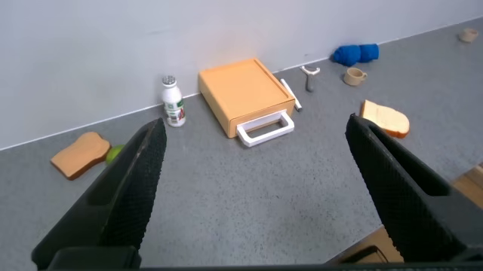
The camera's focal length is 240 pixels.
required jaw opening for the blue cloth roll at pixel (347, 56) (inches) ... 3.7
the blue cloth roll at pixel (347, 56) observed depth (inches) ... 34.2
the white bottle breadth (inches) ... 1.8
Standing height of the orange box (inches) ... 3.1
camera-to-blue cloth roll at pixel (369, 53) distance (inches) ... 34.8
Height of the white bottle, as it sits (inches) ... 5.6
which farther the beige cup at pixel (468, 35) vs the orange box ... beige cup
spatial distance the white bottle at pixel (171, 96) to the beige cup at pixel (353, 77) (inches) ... 23.2
